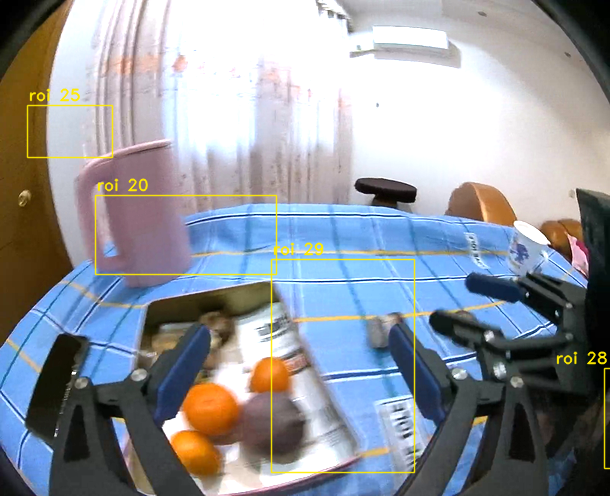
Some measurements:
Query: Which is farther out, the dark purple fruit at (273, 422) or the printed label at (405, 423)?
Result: printed label
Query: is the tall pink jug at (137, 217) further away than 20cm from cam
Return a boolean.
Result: True
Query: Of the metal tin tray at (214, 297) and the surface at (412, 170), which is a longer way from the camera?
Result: surface at (412, 170)
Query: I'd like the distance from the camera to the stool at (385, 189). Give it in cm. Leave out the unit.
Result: 188.1
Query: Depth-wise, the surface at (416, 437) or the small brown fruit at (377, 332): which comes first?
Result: surface at (416, 437)
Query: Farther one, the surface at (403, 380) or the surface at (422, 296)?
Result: surface at (422, 296)
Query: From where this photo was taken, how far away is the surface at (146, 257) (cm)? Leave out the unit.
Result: 29.4
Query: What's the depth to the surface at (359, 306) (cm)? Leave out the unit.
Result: 28.1
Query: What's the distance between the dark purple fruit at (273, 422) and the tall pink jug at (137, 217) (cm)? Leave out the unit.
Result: 30.3
